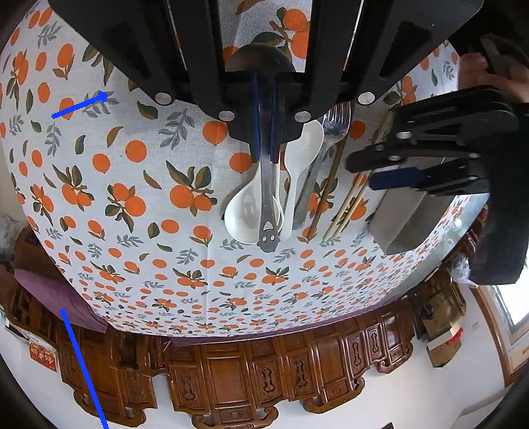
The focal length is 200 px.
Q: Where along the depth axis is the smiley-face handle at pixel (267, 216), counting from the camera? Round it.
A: 7 in
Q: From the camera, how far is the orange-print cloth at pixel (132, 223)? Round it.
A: 8 in
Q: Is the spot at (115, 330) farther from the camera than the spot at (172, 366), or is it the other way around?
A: the spot at (172, 366)
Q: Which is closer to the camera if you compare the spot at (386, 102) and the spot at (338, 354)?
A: the spot at (386, 102)
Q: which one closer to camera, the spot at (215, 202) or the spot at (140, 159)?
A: the spot at (140, 159)
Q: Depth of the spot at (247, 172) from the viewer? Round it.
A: 7 in
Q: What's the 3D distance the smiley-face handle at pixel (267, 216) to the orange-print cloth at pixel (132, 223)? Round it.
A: 6 in
